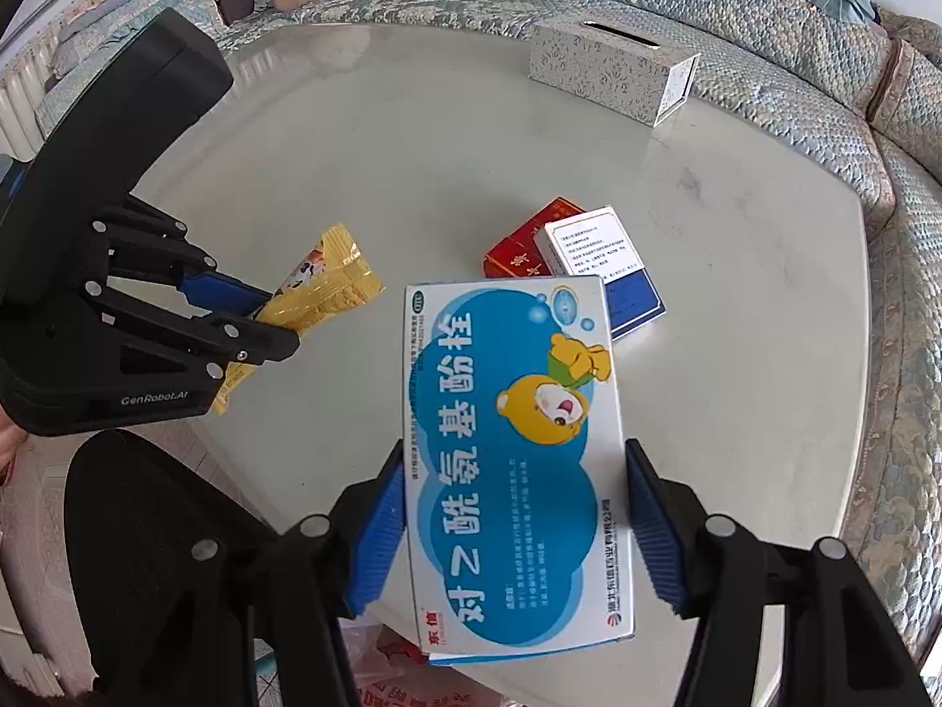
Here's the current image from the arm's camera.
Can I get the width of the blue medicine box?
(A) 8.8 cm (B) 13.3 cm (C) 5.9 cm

C

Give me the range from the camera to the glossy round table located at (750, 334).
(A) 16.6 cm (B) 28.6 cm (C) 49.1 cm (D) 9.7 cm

B

